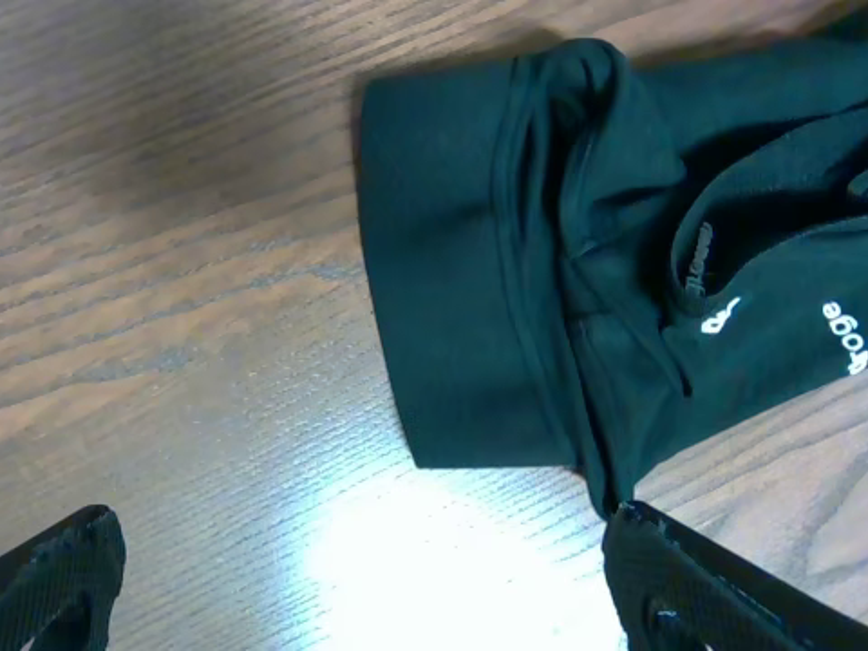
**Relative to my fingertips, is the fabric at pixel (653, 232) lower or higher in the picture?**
higher

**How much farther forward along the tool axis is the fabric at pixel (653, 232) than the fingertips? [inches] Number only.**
6.8

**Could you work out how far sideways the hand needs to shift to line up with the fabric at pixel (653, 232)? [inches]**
right: 4.9

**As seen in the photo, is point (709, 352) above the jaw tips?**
yes

